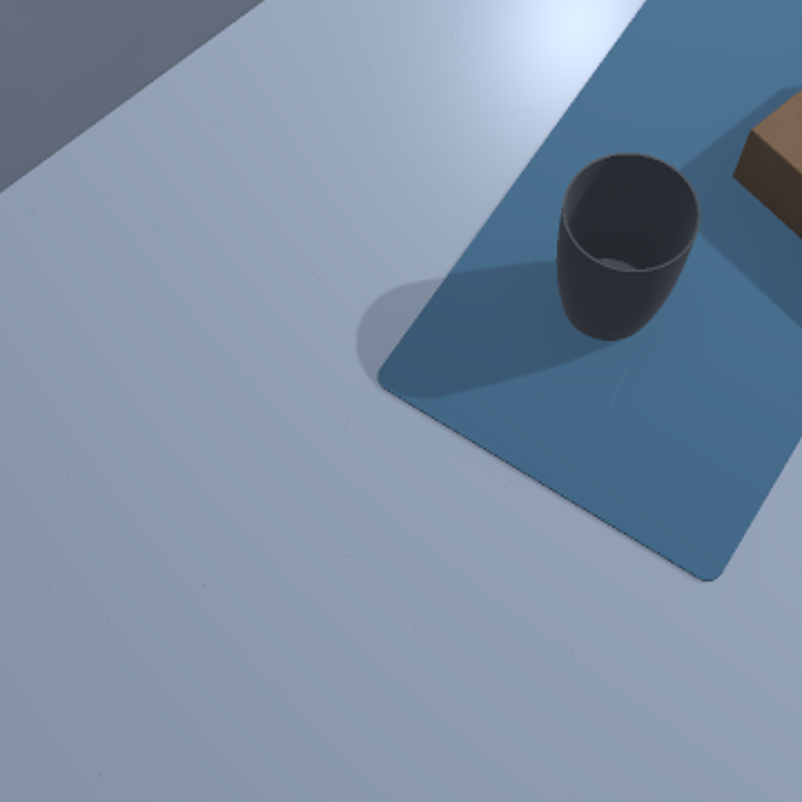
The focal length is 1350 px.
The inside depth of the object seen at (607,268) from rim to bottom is 104 mm.
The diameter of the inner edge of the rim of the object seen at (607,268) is 71 mm.
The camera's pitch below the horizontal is 68 deg.
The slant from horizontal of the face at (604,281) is 89 deg.
